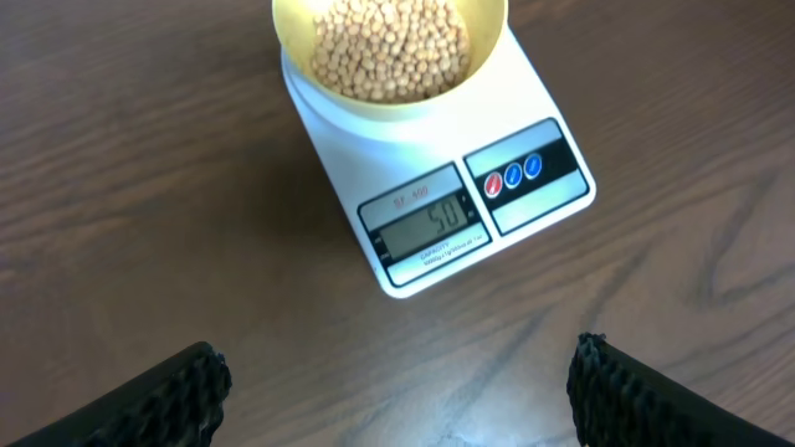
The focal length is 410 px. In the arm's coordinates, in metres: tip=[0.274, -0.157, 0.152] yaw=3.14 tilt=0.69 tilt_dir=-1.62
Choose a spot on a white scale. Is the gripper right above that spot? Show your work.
White scale: at (497, 186)
Spot straight below the gripper: (388, 339)
Offset right in the image ≈ 0.067 m
Offset up in the image ≈ 0.093 m
Image right, in the arm's axes = (cos(yaw), sin(yaw)) = (cos(3.14), sin(3.14)) = (-1.000, 0.002)
Image up, in the arm's axes = (-sin(yaw), cos(yaw)) = (-0.002, -1.000)
Move = offset right × image right + offset up × image up = 0.067 × (-1.000, 0.002) + 0.093 × (-0.002, -1.000) = (-0.067, -0.093) m
Target = tip + move = (0.274, -0.157) + (-0.067, -0.093) = (0.207, -0.250) m
Length of the move = √((-0.067)² + (-0.093)²) = 0.115 m
Lined up (within 0.02 m)? 0.115 ≥ 0.02, so no
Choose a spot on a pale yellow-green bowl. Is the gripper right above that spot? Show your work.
Pale yellow-green bowl: at (389, 56)
Spot straight below the gripper: (388, 339)
Offset right in the image ≈ -0.002 m
Offset up in the image ≈ 0.160 m
Image right, in the arm's axes = (cos(yaw), sin(yaw)) = (cos(3.14), sin(3.14)) = (-1.000, 0.002)
Image up, in the arm's axes = (-sin(yaw), cos(yaw)) = (-0.002, -1.000)
Move = offset right × image right + offset up × image up = -0.002 × (-1.000, 0.002) + 0.160 × (-0.002, -1.000) = (0.002, -0.160) m
Target = tip + move = (0.274, -0.157) + (0.002, -0.160) = (0.276, -0.317) m
Length of the move = √(0.002² + (-0.160)²) = 0.160 m
Lined up (within 0.02 m)? 0.160 ≥ 0.02, so no
